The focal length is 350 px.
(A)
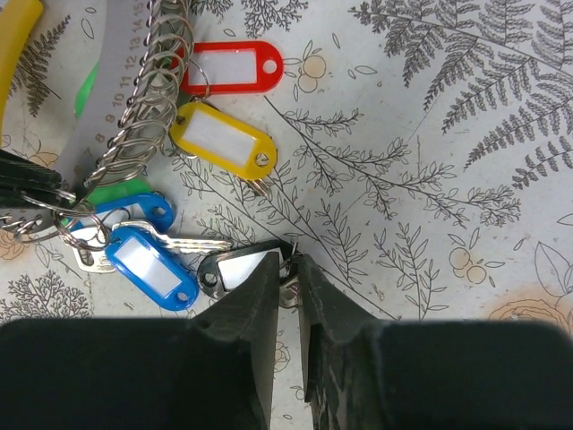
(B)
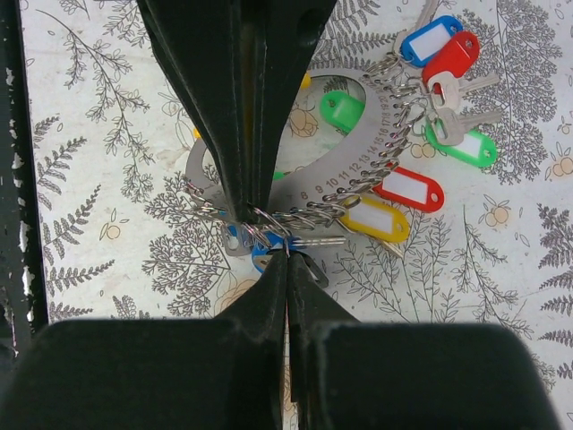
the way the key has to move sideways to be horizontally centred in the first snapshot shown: right.
